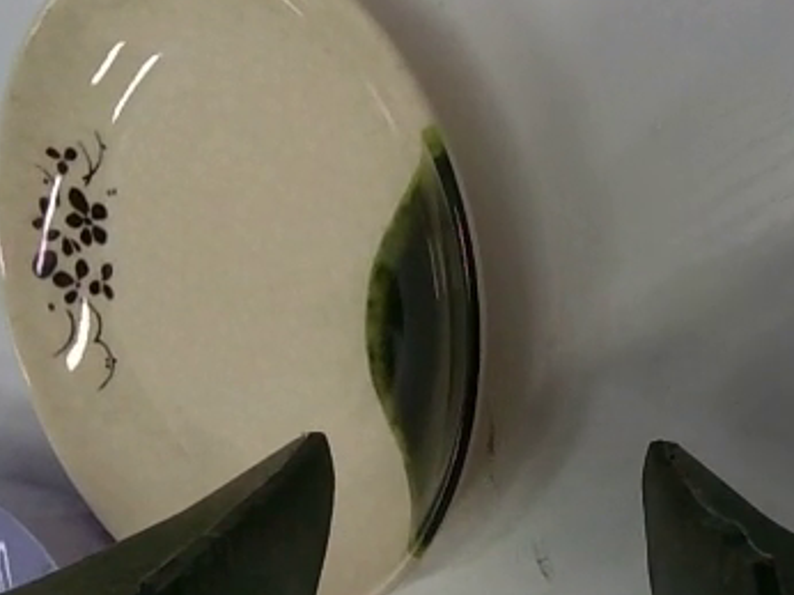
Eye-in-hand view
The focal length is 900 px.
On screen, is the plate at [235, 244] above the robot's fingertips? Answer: yes
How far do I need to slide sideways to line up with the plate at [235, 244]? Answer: left 6.0cm
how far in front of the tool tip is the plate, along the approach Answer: around 6.9cm
